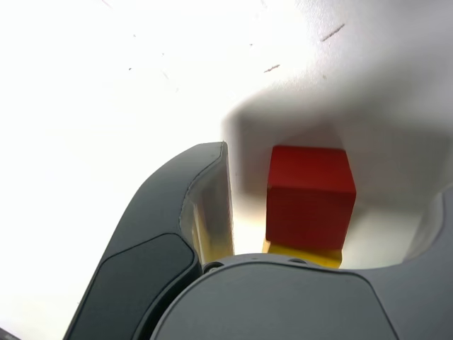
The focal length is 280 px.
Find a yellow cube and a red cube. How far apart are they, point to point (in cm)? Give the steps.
Yellow cube: at (305, 253), depth ≈ 14.9 cm
Red cube: at (311, 195), depth ≈ 13.0 cm
Offset in the image plane ≈ 3.4 cm
Depth offset = 14.9 - 13.0 = 1.9 cm
Distance = √(offset in the image plane² + depth offset²) = √(3.4² + 1.9²) = 3.9 cm
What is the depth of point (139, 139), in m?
0.182
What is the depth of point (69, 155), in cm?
20.5
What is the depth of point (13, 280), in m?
0.357
